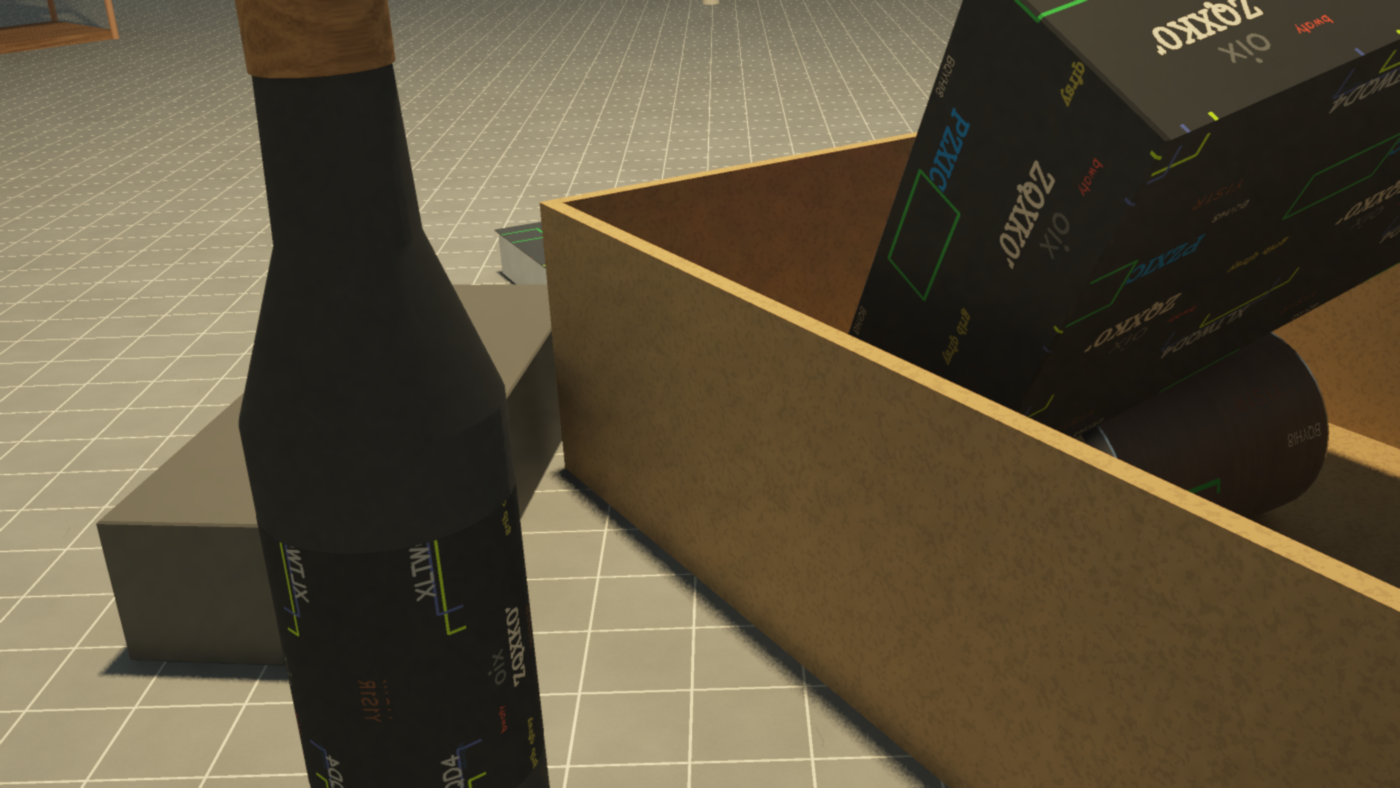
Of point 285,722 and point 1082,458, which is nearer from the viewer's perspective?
point 1082,458

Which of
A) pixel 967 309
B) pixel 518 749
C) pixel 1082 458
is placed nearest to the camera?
pixel 1082 458

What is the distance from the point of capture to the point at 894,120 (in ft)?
4.070

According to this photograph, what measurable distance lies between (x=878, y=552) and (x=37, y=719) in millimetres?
278

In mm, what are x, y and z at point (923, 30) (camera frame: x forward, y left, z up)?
(1769, -297, 484)

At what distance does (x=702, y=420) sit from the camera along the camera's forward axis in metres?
0.460

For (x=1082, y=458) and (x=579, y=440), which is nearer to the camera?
(x=1082, y=458)

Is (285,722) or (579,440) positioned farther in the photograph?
(579,440)

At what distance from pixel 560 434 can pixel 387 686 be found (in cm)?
31.3

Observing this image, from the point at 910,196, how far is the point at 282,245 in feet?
0.588

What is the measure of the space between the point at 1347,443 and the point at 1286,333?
57 millimetres

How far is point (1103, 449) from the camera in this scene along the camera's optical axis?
43.2cm

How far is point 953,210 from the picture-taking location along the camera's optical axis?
36.3 centimetres

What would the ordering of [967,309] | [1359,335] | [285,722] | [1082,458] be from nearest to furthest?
[1082,458], [967,309], [285,722], [1359,335]

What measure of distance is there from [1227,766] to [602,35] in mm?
1708

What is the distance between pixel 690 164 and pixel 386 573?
0.859 metres

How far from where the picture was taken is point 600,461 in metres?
0.549

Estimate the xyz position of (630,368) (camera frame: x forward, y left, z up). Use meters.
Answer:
(0.502, 0.026, 0.010)

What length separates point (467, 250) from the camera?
2.980 ft

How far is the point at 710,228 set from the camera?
1.897 feet

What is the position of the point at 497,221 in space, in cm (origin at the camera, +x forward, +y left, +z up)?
(97.4, 14.8, 12.6)

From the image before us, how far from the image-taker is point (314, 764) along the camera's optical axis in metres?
0.320

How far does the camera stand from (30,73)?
1.788 meters
